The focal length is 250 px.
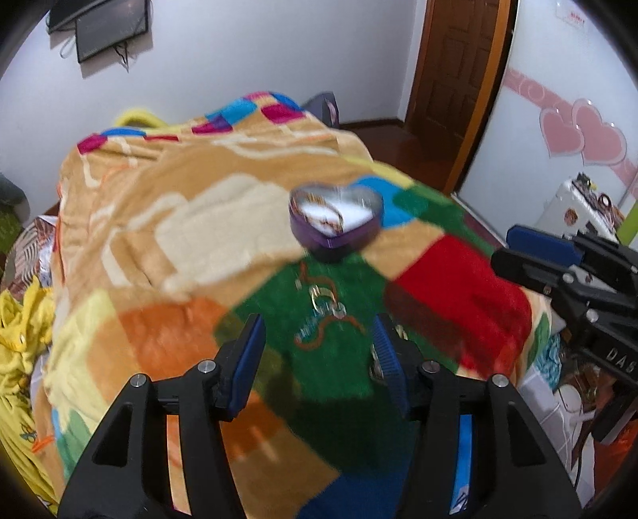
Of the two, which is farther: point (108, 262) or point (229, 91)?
point (229, 91)

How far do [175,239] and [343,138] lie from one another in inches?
18.16

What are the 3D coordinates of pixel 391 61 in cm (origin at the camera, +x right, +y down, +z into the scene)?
(56.5, -153.5, 140.7)

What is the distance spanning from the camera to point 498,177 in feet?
2.907

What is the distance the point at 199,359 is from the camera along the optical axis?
14.3cm

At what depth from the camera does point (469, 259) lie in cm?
23.4

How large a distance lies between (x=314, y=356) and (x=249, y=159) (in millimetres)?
294

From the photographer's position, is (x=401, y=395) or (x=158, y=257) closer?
(x=401, y=395)

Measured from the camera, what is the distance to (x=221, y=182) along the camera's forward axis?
1.001 feet

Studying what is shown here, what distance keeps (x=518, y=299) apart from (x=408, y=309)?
14.9 centimetres

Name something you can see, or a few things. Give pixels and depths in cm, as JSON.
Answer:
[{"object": "wooden door", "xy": [455, 76], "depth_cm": 121.5}, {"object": "blanket", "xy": [199, 208], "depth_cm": 28.3}]

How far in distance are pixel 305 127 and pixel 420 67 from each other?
1654 millimetres

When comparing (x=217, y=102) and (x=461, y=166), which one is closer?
(x=461, y=166)

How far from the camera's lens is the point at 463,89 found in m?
1.229

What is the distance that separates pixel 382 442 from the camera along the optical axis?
0.403ft

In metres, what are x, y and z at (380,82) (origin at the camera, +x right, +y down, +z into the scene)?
(0.480, -1.381, 1.534)

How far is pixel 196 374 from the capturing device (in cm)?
6.9

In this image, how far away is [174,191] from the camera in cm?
28.5
